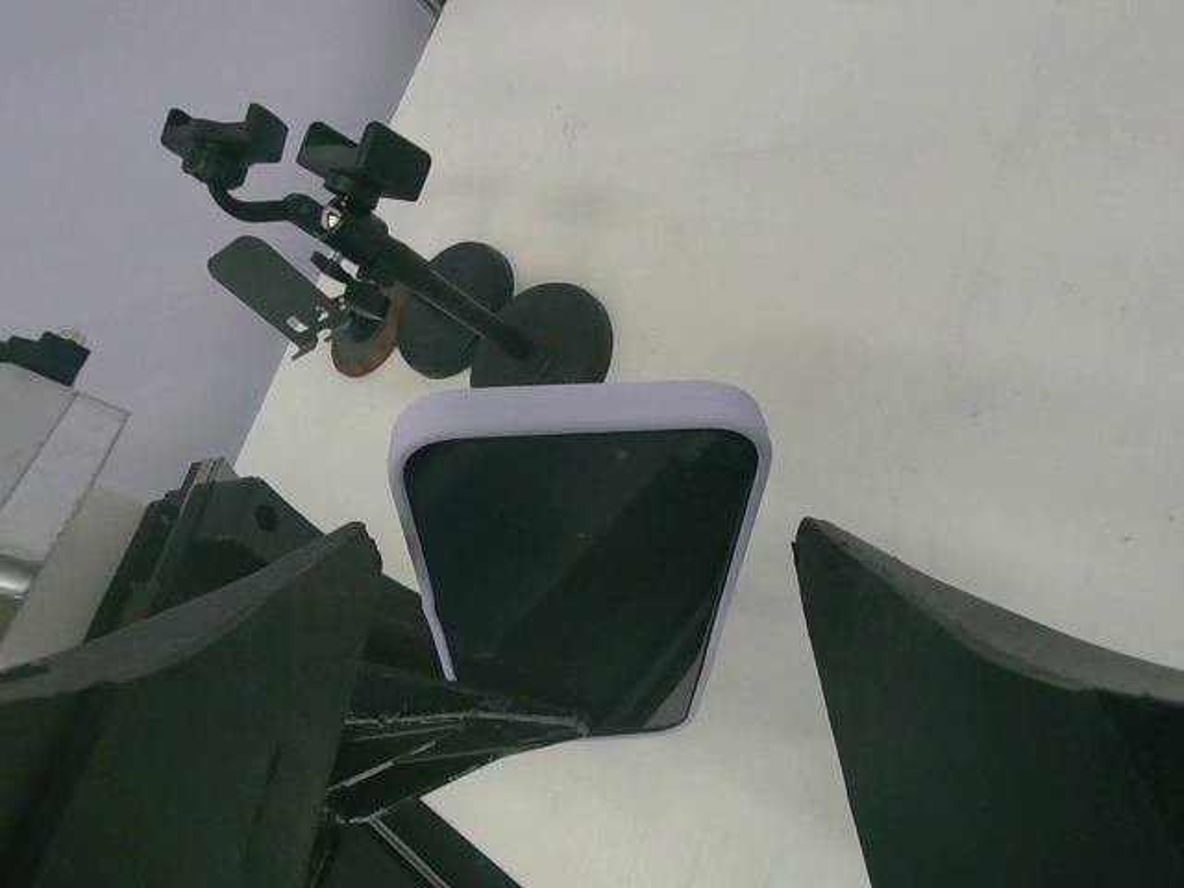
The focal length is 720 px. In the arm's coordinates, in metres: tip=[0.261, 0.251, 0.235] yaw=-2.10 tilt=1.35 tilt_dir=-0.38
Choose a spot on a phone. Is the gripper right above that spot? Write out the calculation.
Phone: pixel (592, 557)
Where the gripper would land: (593, 541)
Gap right in the picture ~ -0.005 m
Gap up in the picture ~ -0.001 m
Picture right, in the arm's axes = (cos(yaw), sin(yaw)) = (cos(-2.10), sin(-2.10)) = (-0.505, -0.863)
Picture up, in the arm's axes = (-sin(yaw), cos(yaw)) = (0.863, -0.505)
Move = gap right * picture right + gap up * picture up = -0.005 * (-0.505, -0.863) + (-0.001) * (0.863, -0.505) = (0.002, 0.005) m
Goal = tip + move = (0.261, 0.251) + (0.002, 0.005) = (0.263, 0.256) m
Length of the move = sqrt(0.002**2 + 0.005**2) = 0.005 m
Lined up (within 0.02 m)? 0.005 < 0.02, so yes
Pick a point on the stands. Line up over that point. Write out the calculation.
Stands: pixel (435, 285)
Where the gripper would land: (593, 541)
Gap right in the picture ~ -0.175 m
Gap up in the picture ~ 0.206 m
Picture right, in the arm's axes = (cos(yaw), sin(yaw)) = (cos(-2.10), sin(-2.10)) = (-0.505, -0.863)
Picture up, in the arm's axes = (-sin(yaw), cos(yaw)) = (0.863, -0.505)
Move = gap right * picture right + gap up * picture up = -0.175 * (-0.505, -0.863) + 0.206 * (0.863, -0.505) = (0.266, 0.047) m
Goal = tip + move = (0.261, 0.251) + (0.266, 0.047) = (0.527, 0.298) m
Length of the move = sqrt(0.266**2 + 0.047**2) = 0.270 m
Lined up before moving (within 0.02 m)? 0.270 >= 0.02, so no
